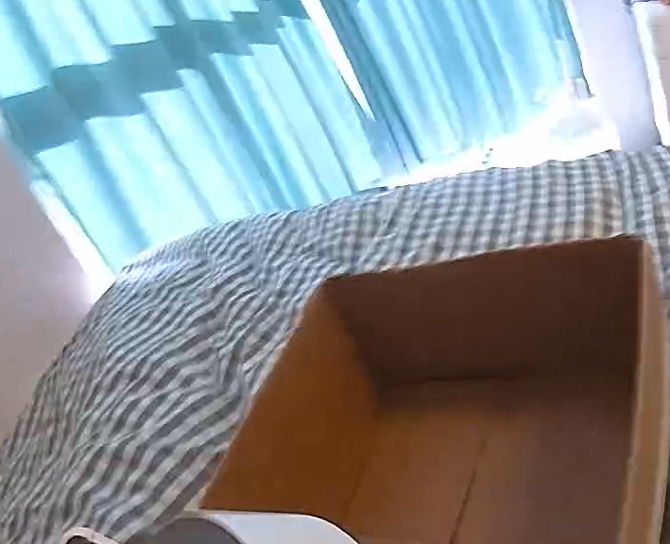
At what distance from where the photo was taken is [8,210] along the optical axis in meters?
0.907

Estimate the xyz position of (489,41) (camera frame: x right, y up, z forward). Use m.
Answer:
(0.591, 0.958, 2.167)

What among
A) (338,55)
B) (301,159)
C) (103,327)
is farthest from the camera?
(338,55)

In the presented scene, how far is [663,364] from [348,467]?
22.2 centimetres

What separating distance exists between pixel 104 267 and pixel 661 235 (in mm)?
1001

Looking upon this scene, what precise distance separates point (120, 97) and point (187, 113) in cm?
22.0

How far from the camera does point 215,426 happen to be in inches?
18.39

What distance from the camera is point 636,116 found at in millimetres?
2015

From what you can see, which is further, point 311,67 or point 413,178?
point 413,178

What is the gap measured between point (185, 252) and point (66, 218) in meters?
0.352

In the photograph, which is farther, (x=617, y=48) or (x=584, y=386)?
(x=617, y=48)

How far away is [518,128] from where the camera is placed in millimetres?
2327

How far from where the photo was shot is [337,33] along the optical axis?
7.402 ft

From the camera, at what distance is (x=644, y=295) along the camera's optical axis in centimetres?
24.9

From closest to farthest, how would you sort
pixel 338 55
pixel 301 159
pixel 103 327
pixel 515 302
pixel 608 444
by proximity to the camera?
pixel 608 444 → pixel 515 302 → pixel 103 327 → pixel 301 159 → pixel 338 55

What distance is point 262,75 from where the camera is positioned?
69.71 inches

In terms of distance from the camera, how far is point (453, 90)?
2.326 metres

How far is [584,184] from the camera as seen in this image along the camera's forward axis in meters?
0.557

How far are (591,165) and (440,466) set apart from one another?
1.309 feet

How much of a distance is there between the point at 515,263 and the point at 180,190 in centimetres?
119.1

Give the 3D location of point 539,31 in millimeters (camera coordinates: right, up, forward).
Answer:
(774, 997, 2085)

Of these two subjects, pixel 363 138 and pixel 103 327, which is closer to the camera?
pixel 103 327

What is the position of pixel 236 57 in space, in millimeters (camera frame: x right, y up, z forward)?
(-293, 669, 1685)
